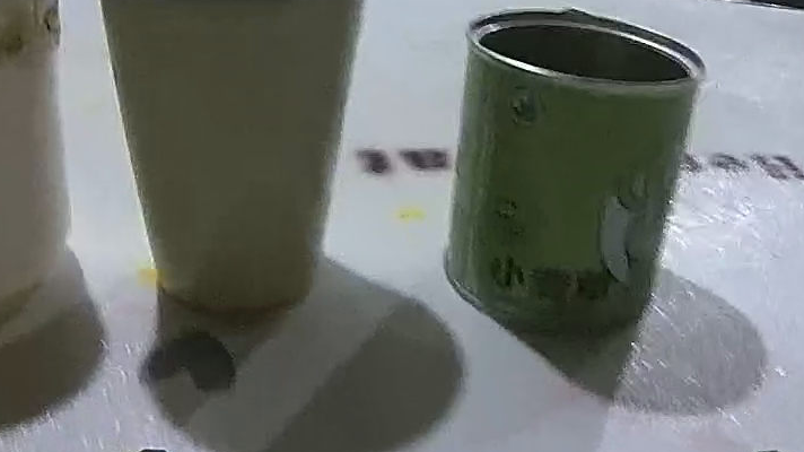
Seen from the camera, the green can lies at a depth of 22.4 cm.
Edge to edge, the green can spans 6.6 cm.
